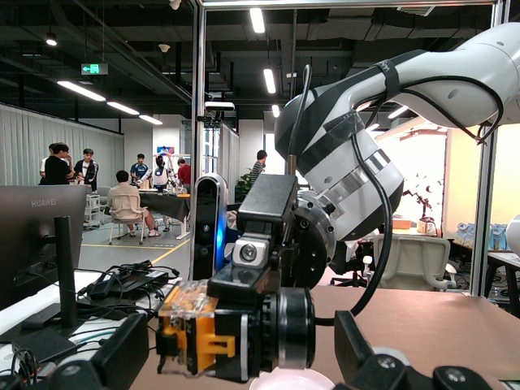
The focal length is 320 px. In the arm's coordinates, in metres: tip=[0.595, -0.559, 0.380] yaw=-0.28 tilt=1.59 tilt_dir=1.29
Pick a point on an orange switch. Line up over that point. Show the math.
Orange switch: pixel (198, 329)
Spot straight below the gripper: (242, 333)
Error right in the image: about -0.023 m
Error up in the image: about 0.001 m
Image right, in the arm's axes = (cos(yaw), sin(yaw)) = (cos(-0.28), sin(-0.28)) = (0.961, -0.276)
Image up, in the arm's axes = (-sin(yaw), cos(yaw)) = (0.276, 0.961)
Move = error right * image right + error up * image up = -0.023 * (0.961, -0.276) + 0.001 * (0.276, 0.961) = (-0.022, 0.007) m
Goal = tip + move = (0.595, -0.559) + (-0.022, 0.007) = (0.573, -0.552) m
Length of the move = sqrt((-0.022)^2 + 0.007^2) = 0.023 m
Already lined up (within 0.02 m)? 0.023 >= 0.02, so no
